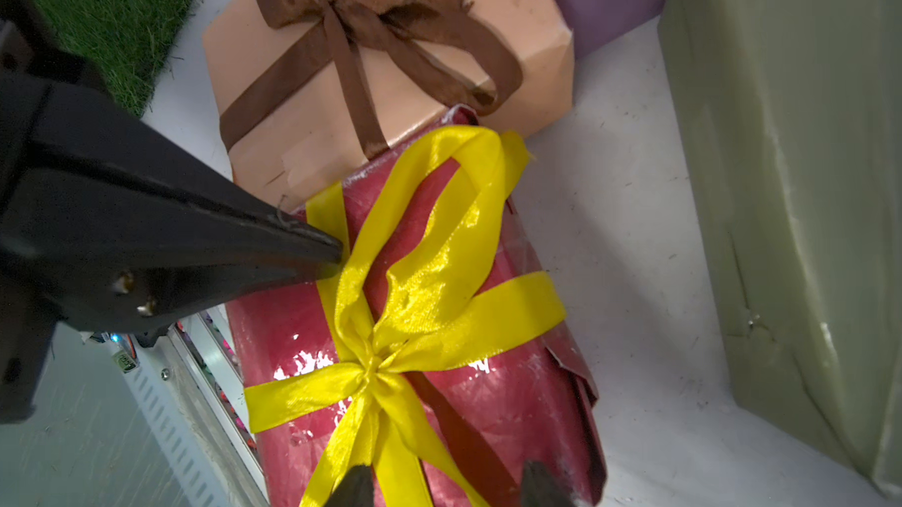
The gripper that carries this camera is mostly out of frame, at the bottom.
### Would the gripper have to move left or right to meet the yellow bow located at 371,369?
left

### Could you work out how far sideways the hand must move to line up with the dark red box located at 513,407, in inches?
1 right

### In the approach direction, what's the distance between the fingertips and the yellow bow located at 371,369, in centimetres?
4

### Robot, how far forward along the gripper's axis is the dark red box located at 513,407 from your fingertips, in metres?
0.02

